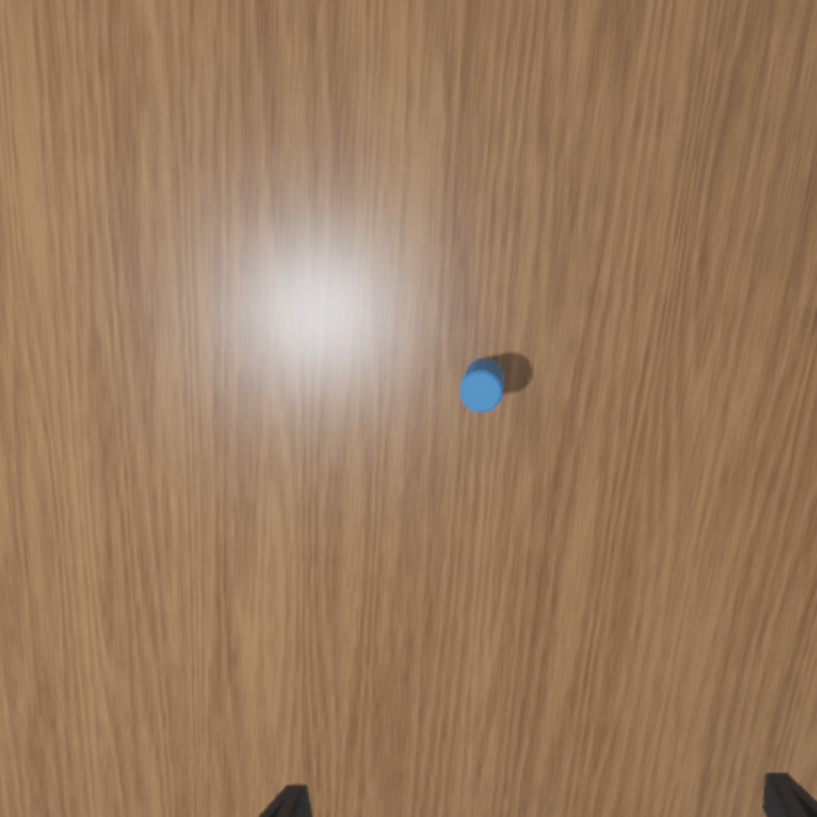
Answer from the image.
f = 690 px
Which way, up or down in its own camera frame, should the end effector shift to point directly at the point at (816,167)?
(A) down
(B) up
(B)

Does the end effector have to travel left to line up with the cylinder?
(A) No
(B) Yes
(B)

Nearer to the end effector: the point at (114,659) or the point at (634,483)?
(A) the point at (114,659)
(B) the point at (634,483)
(B)

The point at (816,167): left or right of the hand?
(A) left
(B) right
(B)

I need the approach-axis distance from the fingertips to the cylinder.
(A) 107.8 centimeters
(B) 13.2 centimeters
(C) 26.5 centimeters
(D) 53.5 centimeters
(C)

